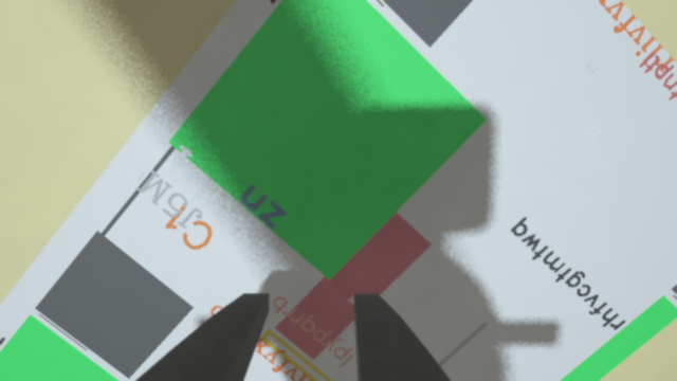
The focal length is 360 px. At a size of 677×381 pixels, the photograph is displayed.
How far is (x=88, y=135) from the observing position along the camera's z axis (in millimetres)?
138

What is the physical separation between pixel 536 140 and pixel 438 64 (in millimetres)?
47

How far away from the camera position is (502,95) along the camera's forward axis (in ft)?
0.43

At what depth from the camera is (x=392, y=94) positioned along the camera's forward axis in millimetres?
132

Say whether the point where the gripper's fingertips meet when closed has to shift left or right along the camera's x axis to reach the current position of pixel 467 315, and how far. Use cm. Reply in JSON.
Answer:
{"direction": "right", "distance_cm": 6.2}

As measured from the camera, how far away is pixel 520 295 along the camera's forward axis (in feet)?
0.48

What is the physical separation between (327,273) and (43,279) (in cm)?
11.9

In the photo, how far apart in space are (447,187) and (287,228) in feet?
0.21

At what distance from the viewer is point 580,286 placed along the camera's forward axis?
0.14 m

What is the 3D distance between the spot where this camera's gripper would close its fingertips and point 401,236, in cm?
4.6

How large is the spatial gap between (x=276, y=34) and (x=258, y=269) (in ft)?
0.30

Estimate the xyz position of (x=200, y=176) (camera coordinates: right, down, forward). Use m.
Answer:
(-0.054, -0.006, 0.139)

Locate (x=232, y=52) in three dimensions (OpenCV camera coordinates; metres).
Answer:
(-0.039, -0.050, 0.130)

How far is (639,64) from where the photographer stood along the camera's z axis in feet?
0.42

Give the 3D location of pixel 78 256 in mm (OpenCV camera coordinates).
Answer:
(-107, 27, 147)

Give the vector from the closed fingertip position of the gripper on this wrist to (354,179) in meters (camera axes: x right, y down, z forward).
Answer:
(0.015, -0.040, 0.021)

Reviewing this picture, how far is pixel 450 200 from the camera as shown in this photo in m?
0.14

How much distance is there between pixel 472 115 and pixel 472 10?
36mm

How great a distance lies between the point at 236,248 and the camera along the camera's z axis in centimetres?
14.5

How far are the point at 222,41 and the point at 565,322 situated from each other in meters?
0.17

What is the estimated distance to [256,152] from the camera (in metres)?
0.14
